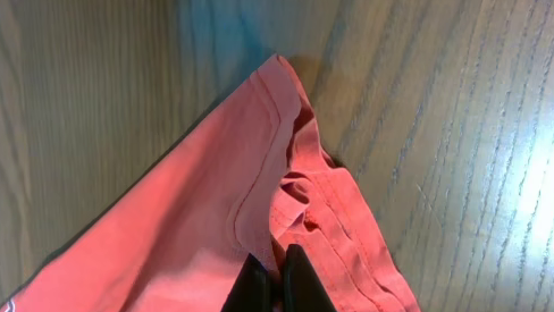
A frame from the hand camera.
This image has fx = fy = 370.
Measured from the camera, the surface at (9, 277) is thirty-three centimetres away.
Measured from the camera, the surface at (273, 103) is nineteen centimetres away.
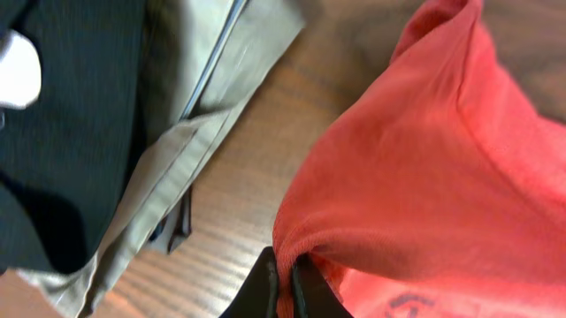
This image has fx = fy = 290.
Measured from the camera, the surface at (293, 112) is twenty-one centimetres away.
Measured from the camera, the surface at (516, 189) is nineteen centimetres away.
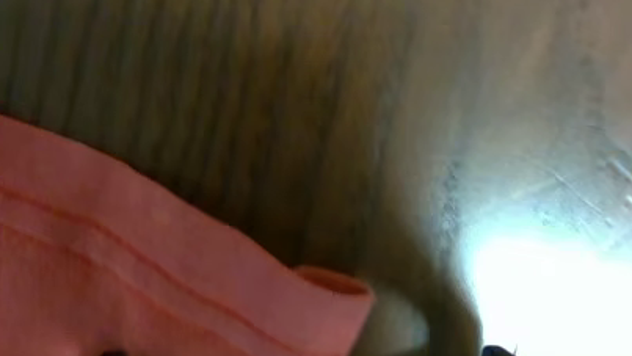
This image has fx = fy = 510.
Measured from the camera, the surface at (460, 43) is nine centimetres away.
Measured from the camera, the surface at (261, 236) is nine centimetres away.
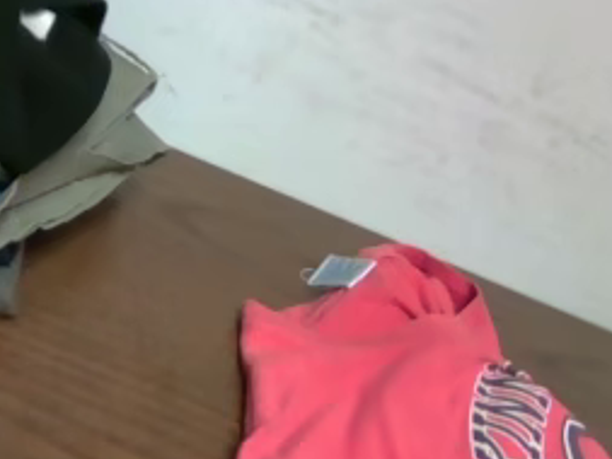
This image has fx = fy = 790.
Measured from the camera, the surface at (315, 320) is forty-six centimetres away.
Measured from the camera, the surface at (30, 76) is thirty-six centimetres away.
